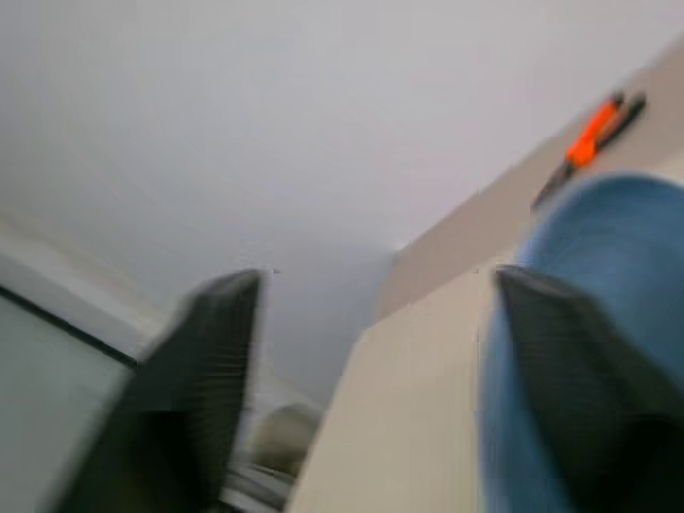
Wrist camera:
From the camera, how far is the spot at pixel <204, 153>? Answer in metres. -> 0.843 metres
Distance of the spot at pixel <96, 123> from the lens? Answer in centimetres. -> 87.6 centimetres
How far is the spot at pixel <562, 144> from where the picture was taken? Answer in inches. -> 21.9 inches
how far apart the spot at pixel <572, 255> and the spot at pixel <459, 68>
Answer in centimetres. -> 50.8 centimetres
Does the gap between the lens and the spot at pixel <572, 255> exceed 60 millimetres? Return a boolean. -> true
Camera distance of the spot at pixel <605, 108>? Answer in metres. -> 0.479 metres
